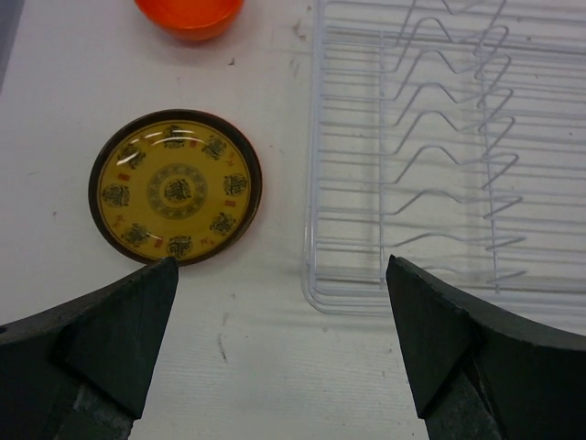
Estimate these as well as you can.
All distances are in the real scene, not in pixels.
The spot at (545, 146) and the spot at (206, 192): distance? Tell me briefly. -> approx 36.3 centimeters
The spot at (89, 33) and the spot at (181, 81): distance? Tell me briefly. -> approx 11.6 centimeters
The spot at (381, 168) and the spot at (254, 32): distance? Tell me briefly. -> approx 20.5 centimeters
